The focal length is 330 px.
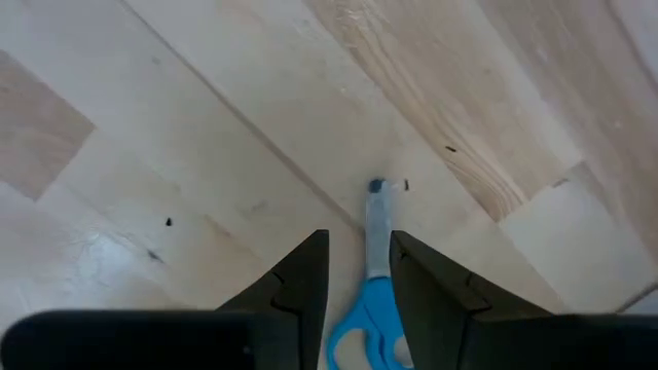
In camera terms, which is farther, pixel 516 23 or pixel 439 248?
pixel 439 248

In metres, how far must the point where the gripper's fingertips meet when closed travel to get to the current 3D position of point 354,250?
0.044

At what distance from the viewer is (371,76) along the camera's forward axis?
0.408 ft

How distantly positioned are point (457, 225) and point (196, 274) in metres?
0.122

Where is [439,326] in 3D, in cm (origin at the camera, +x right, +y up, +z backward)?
(2.3, -2.9, -6.8)

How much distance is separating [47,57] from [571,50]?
0.191 metres

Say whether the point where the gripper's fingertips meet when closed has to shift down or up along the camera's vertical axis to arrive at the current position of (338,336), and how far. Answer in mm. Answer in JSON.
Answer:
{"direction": "down", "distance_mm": 56}

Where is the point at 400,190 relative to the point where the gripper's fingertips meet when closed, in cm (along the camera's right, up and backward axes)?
(2.0, 1.7, -3.2)

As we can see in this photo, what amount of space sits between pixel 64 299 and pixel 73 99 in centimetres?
9.9

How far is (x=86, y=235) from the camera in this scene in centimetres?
14.7

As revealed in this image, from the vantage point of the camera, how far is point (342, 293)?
16.1cm

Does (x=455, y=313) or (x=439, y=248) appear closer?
(x=455, y=313)

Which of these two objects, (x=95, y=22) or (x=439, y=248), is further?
(x=439, y=248)

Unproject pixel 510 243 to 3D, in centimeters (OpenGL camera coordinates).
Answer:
(8.4, -2.6, -15.3)

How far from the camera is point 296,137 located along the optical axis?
0.434 feet

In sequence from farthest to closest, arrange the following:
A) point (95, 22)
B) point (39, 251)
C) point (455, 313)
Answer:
point (39, 251), point (95, 22), point (455, 313)

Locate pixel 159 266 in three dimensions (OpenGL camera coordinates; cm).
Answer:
(-7.8, -3.7, -15.4)

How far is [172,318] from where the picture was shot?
0.116 feet

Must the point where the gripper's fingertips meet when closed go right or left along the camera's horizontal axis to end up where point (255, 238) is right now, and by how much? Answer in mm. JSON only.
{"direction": "left", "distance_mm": 43}

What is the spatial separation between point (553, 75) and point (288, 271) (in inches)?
4.86

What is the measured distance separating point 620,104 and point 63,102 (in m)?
0.216

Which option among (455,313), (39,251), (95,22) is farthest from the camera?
(39,251)

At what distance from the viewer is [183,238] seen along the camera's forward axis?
0.486 feet

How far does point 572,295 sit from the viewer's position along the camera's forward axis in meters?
0.165

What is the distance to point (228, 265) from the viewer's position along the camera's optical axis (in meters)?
0.154

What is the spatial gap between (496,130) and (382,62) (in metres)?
0.053

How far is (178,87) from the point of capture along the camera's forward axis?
0.408 feet
